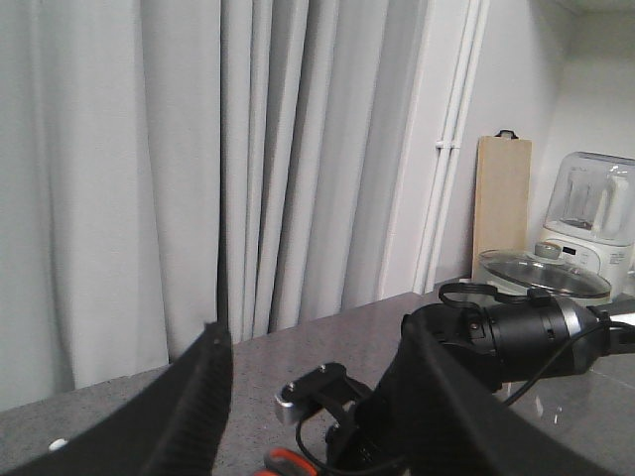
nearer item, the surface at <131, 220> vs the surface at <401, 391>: the surface at <401, 391>
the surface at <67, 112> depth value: 55.5 centimetres
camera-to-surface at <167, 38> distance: 62.4 centimetres
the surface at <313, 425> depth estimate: 62.0 centimetres
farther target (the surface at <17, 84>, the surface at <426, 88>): the surface at <426, 88>
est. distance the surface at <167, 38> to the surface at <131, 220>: 23.5 centimetres
